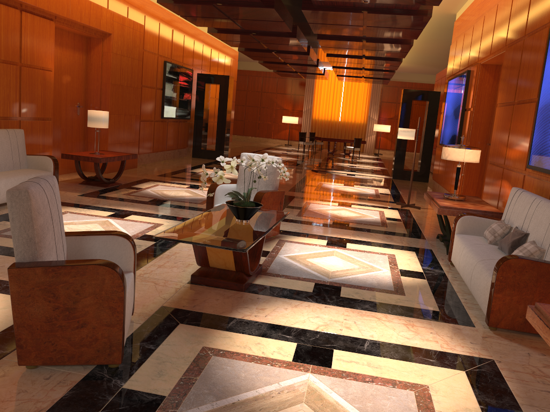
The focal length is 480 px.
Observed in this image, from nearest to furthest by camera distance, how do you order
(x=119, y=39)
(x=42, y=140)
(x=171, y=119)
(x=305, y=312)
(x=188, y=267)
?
(x=305, y=312)
(x=188, y=267)
(x=42, y=140)
(x=119, y=39)
(x=171, y=119)

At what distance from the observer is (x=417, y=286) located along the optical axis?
4.42m

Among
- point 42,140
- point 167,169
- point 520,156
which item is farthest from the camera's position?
point 167,169

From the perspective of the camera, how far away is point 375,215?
7670 mm

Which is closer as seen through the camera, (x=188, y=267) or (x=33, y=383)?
(x=33, y=383)

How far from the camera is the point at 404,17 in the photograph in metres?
8.07

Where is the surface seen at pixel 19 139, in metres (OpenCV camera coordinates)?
(-3.63, -0.67, 6.75)

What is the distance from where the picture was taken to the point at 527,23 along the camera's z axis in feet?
19.1

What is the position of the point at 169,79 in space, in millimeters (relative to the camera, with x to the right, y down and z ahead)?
(-2732, -2795, 12382)

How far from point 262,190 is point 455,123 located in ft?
17.2

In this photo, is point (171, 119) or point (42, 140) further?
point (171, 119)

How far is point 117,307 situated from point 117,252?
24.8 inches

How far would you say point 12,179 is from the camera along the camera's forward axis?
6.09 m

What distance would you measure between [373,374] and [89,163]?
8246 millimetres

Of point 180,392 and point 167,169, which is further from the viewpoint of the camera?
point 167,169

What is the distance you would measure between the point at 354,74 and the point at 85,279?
1693 cm

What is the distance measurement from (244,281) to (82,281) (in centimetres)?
168

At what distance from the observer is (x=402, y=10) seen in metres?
7.89

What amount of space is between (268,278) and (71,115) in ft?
21.4

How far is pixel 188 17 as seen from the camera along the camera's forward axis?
32.1 feet

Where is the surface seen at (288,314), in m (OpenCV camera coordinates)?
(0.10, 0.95, 3.52)

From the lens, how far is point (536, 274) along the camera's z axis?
341cm

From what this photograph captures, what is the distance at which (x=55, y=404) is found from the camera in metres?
2.25
